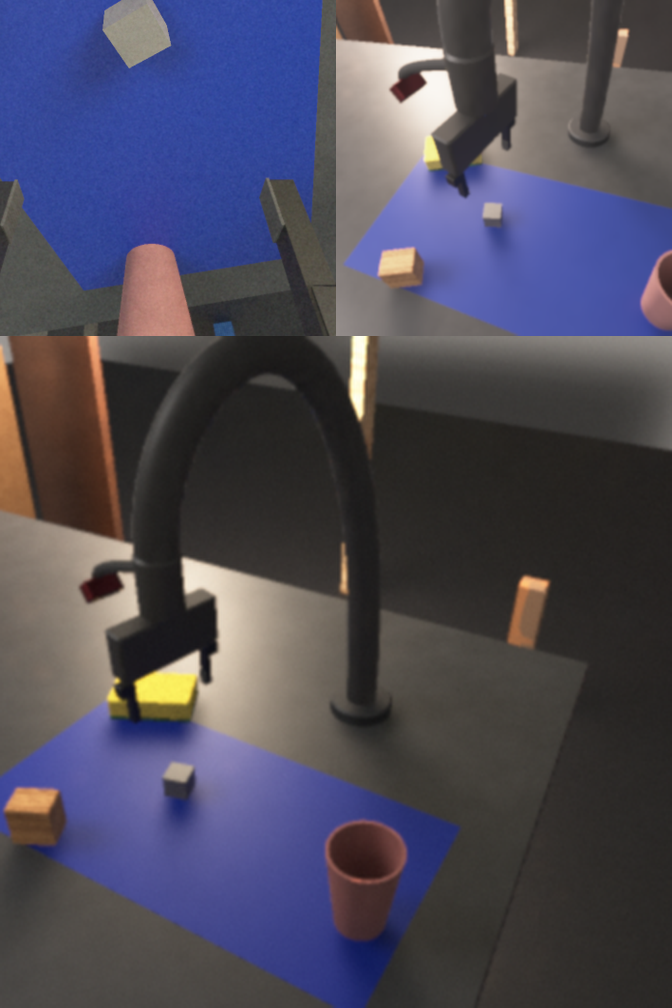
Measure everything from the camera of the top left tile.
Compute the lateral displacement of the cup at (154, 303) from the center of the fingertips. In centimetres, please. Right by 1.8 cm.
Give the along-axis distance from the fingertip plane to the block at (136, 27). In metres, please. 0.114 m.
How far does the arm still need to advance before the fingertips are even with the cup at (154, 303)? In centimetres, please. 6.2 cm.
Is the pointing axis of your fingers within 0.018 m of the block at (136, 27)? Yes.
